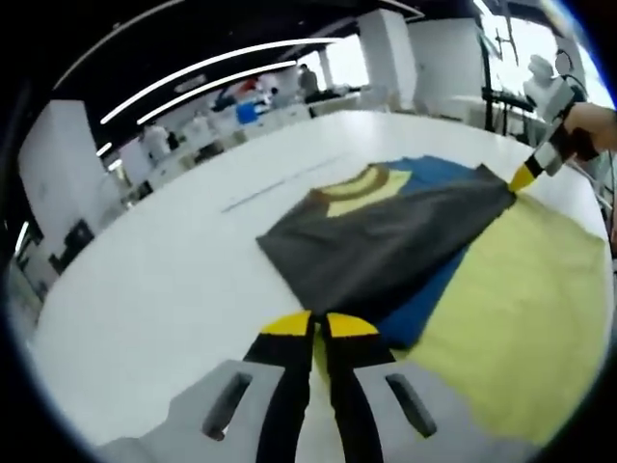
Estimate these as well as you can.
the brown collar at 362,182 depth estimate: 29.1 cm
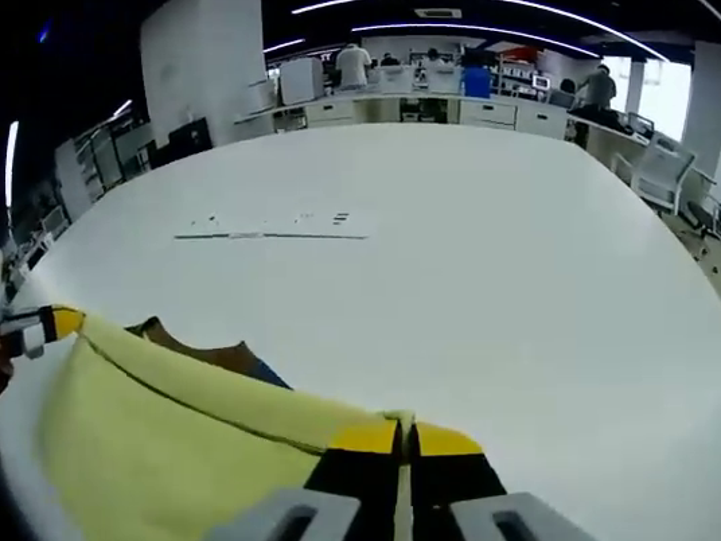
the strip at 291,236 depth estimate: 29.0 cm
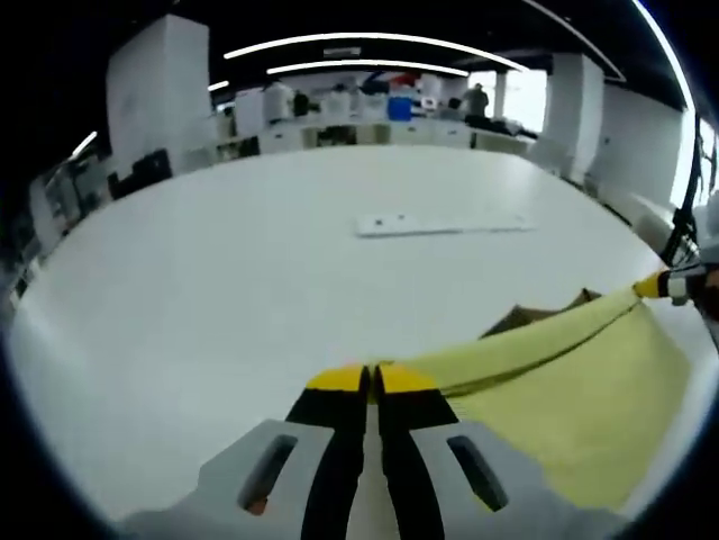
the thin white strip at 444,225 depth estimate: 30.3 cm
